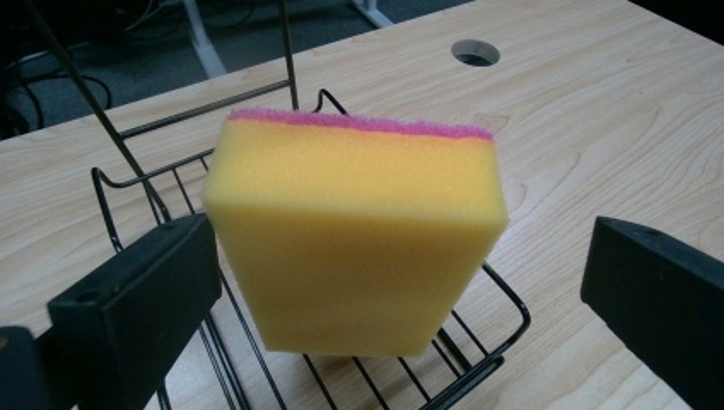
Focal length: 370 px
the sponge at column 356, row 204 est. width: 6.4 centimeters.
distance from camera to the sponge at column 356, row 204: 8.3 centimeters.
